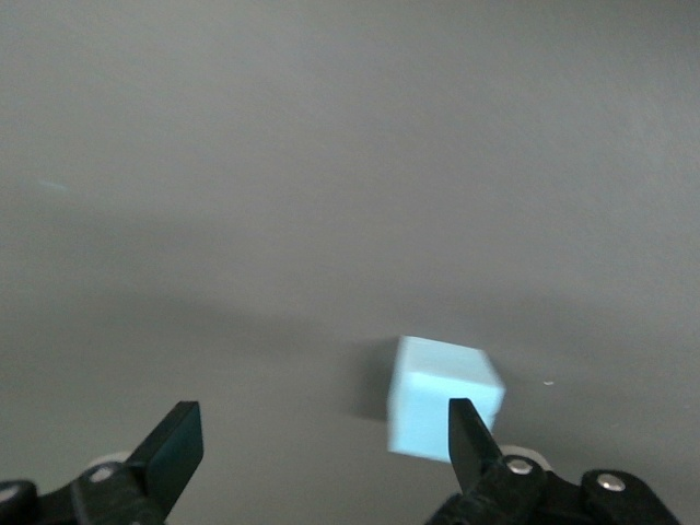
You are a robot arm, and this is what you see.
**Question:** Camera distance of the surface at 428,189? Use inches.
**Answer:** 11.9 in

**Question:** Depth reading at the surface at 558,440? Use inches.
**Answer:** 13.1 in

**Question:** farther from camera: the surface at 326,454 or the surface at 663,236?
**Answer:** The surface at 326,454

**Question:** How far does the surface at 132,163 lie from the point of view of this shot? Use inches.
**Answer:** 12.5 in

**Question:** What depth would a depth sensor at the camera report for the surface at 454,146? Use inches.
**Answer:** 11.6 in

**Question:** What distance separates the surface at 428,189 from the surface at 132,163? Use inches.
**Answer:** 8.7 in

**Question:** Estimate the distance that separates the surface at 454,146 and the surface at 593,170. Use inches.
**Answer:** 3.8 in

